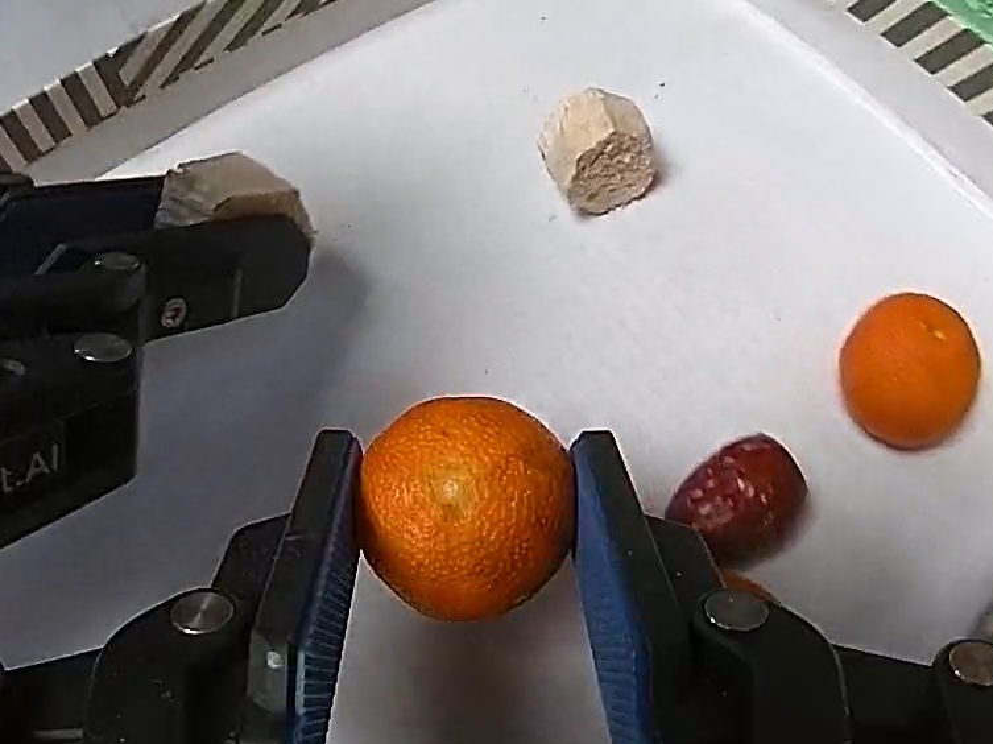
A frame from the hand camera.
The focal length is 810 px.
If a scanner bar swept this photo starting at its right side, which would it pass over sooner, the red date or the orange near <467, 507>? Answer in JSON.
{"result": "the red date"}
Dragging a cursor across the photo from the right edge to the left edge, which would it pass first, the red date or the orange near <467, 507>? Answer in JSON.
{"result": "the red date"}
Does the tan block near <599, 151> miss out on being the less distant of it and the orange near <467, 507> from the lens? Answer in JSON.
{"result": "yes"}
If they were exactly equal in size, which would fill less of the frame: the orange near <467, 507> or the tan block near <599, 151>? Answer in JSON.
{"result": "the tan block"}
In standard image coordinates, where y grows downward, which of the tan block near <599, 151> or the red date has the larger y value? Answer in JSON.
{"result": "the red date"}
